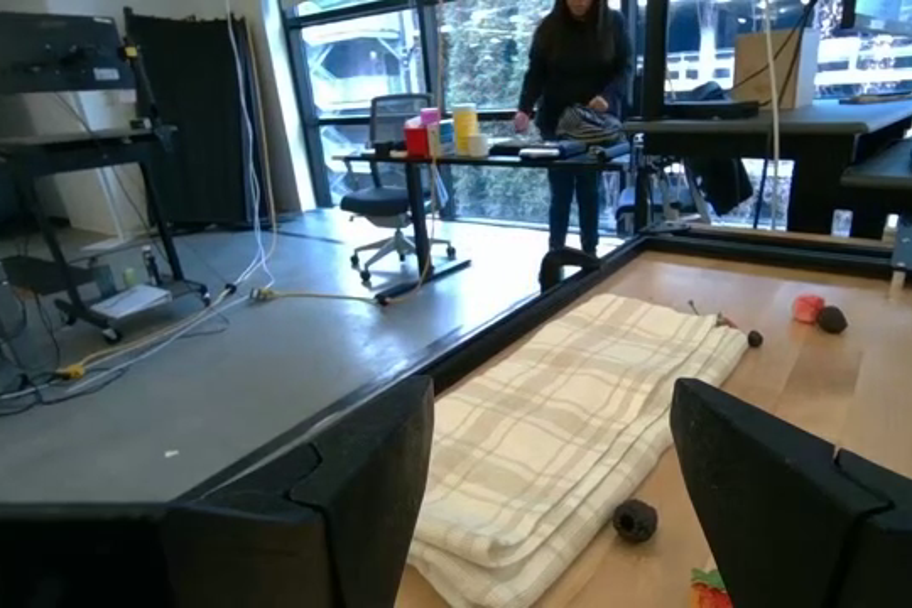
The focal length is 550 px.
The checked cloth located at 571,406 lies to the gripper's right.
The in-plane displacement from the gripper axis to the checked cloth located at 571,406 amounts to 3.3 centimetres right and 13.2 centimetres down.
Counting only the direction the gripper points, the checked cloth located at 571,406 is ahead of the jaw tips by 22.9 centimetres.
